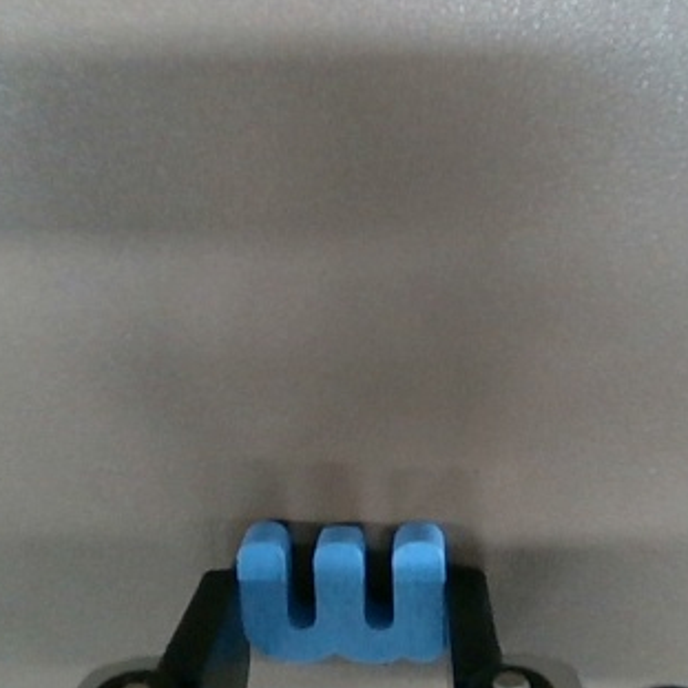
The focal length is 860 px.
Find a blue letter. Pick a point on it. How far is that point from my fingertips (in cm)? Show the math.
Where the fingertips would meet: at (342, 616), depth ≈ 16.4 cm
Blue letter: at (344, 593), depth ≈ 14.7 cm
Ahead = object depth - fingertip depth = 14.7 - 16.4 = -1.7 cm
Right of the fingertips ≈ 0.1 cm
Down from the fingertips ≈ -1.0 cm
Total distance = sqrt(ahead^2 + right^2 + down^2) = sqrt((-1.7)^2 + 0.1^2 + (-1.0)^2) = 2.0 cm
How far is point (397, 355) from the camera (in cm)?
14.5
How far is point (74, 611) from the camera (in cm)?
16.2
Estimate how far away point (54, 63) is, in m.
0.137
